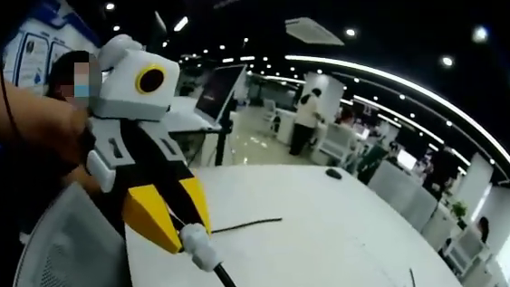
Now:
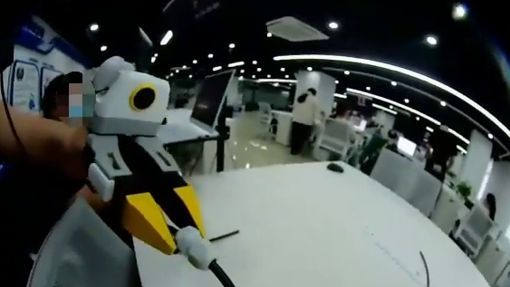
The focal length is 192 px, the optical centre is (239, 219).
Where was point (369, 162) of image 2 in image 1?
[367, 171]
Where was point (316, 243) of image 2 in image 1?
[309, 249]
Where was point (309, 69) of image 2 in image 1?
[319, 72]
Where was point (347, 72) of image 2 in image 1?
[357, 80]
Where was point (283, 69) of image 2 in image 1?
[292, 68]
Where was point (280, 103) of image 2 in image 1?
[285, 102]
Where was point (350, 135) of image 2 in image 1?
[351, 142]
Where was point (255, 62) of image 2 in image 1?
[265, 58]
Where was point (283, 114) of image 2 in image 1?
[287, 113]
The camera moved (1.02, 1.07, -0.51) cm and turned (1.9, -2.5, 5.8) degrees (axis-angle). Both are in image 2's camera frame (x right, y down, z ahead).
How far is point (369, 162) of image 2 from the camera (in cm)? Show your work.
Match in image 1: (367, 171)
Lens distortion: too large to triangulate
Estimated depth ≈ 217.0 cm
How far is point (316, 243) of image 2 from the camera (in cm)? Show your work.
Match in image 1: (309, 249)
Lens distortion: small
Without the rotation = (309, 249) rotated by (-1.9, 2.5, -5.8) degrees = (322, 248)
Disparity in x = 322 − 316 = 6 px, too small to triangulate
Estimated depth ≈ 43.8 cm
